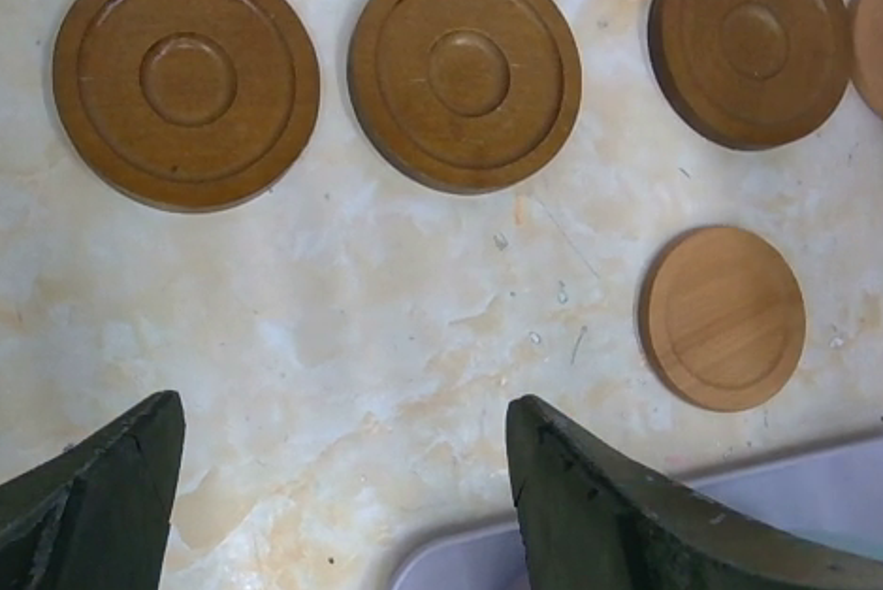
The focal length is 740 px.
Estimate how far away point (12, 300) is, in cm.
29.5
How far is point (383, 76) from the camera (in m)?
0.323
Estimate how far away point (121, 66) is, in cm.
30.2
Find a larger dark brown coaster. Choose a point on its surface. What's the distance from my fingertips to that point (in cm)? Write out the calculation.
Where the fingertips would meet: pixel (345, 414), depth ≈ 14.9 cm
Larger dark brown coaster: pixel (187, 68), depth ≈ 30.9 cm
Ahead = object depth − fingertip depth = 30.9 − 14.9 = 16.0 cm
Right of the fingertips ≈ -6.6 cm
Down from the fingertips ≈ -12.5 cm
Distance = √(ahead² + right² + down²) = √(16.0² + (-6.6)² + (-12.5)²) = 21.3 cm
